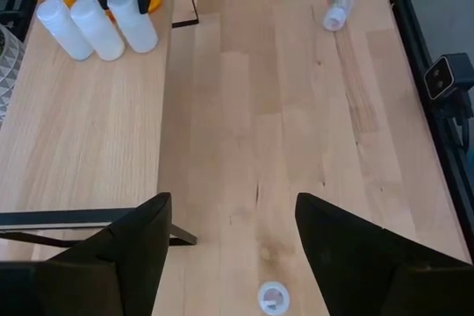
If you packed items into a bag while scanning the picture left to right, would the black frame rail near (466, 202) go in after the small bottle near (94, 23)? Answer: yes
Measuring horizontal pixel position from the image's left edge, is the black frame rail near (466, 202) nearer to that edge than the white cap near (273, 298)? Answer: no
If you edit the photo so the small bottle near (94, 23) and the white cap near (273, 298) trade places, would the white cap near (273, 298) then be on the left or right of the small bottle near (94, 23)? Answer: left
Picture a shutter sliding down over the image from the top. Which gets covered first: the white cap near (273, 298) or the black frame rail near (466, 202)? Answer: the black frame rail
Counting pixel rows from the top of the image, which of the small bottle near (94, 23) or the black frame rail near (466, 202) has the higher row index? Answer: the black frame rail
